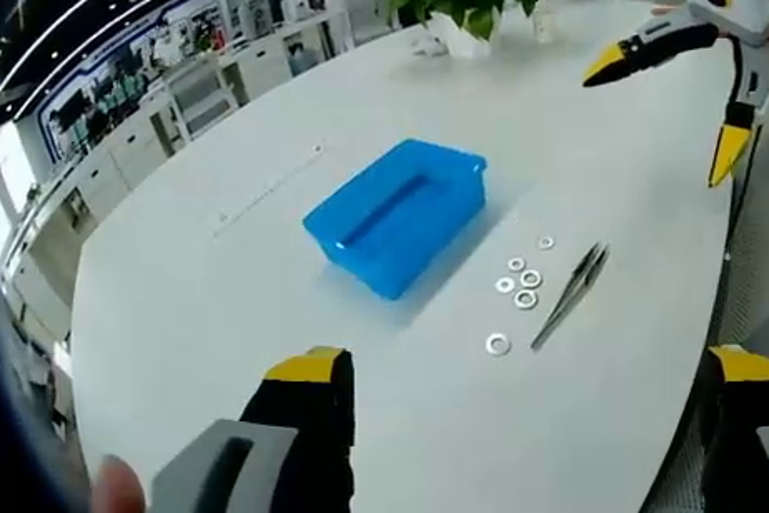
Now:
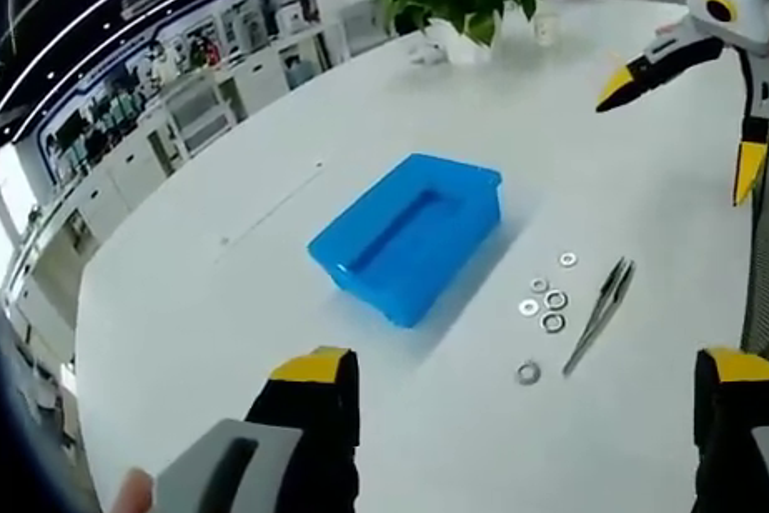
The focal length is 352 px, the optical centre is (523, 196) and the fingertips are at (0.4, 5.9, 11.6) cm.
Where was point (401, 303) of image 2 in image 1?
[388, 278]
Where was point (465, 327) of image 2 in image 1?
[445, 300]
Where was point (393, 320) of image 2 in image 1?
[379, 293]
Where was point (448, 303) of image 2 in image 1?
[431, 279]
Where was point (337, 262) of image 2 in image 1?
[330, 237]
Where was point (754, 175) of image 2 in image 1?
[734, 158]
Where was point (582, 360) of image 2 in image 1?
[551, 337]
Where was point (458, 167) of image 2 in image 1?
[448, 153]
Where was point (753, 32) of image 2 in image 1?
[748, 21]
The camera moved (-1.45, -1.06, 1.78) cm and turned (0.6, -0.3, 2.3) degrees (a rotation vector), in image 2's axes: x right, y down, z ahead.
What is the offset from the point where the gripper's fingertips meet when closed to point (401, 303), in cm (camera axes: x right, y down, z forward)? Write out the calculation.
In image 1: (388, 278)
Lens distortion: too large to triangulate
Estimated depth ≈ 24.6 cm
Right of the camera ≈ -9.2 cm
Down from the camera ≈ 8.1 cm
Offset = (right, down, depth) - fingertips = (-9.2, 8.1, 24.6) - (0.4, 5.9, 11.6) = (-9.6, 2.2, 13.0) cm
Between the fingers? no
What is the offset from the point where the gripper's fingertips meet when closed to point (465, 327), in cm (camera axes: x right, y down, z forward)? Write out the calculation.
In image 1: (445, 300)
Lens distortion: too large to triangulate
Estimated depth ≈ 26.7 cm
Right of the camera ≈ -4.7 cm
Down from the camera ≈ 10.5 cm
Offset = (right, down, depth) - fingertips = (-4.7, 10.5, 26.7) - (0.4, 5.9, 11.6) = (-5.1, 4.6, 15.1) cm
Between the fingers? no
